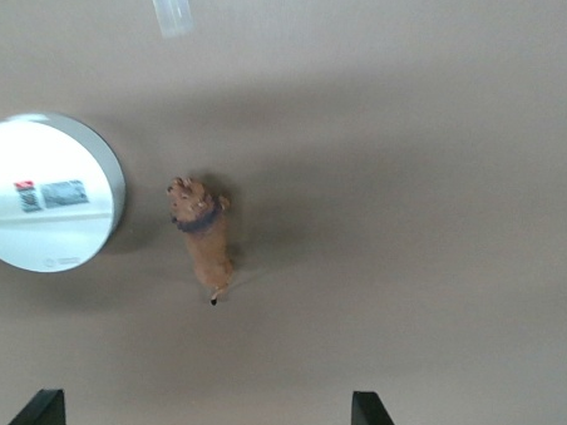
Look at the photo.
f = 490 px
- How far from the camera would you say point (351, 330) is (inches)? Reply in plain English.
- Along the camera's viewing axis, point (351, 330) is 17.0in out.
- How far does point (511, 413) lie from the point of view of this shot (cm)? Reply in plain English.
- Point (511, 413) sits 47.3cm from the camera.
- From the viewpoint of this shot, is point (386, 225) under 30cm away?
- no
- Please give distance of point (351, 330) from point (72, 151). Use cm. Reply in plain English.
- The 3D distance between point (351, 330) and point (72, 151) comes to 27.4cm.
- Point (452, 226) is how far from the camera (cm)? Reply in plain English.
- Looking through the camera, point (452, 226) is about 40.2cm away.
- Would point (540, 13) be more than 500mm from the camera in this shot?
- no
